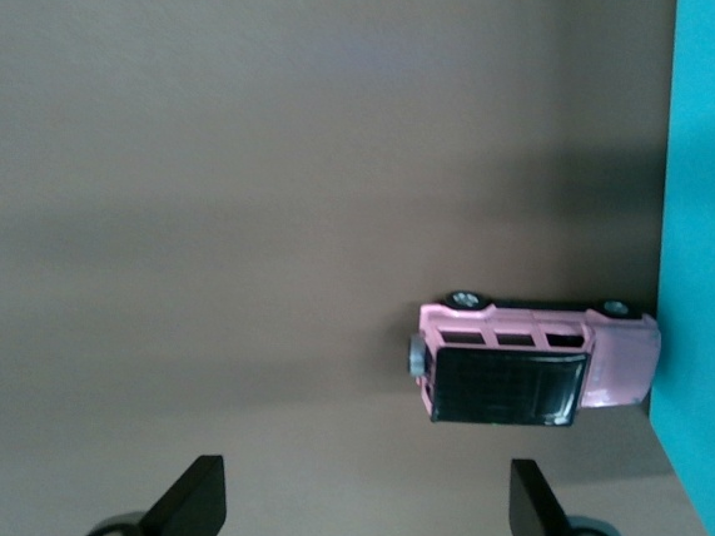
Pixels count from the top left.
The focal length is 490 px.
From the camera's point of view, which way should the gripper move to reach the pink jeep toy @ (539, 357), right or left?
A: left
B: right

B: right

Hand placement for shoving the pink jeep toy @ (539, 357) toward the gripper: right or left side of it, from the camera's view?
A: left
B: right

B: right

